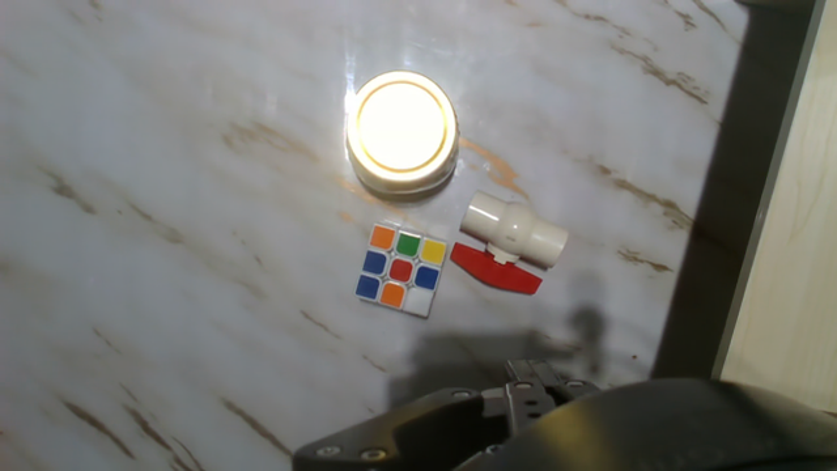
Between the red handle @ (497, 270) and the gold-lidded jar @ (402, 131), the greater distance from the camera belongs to the red handle.
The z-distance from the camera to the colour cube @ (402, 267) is 41 cm.
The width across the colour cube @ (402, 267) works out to 5 cm.
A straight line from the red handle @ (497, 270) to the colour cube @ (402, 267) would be 8 cm long.
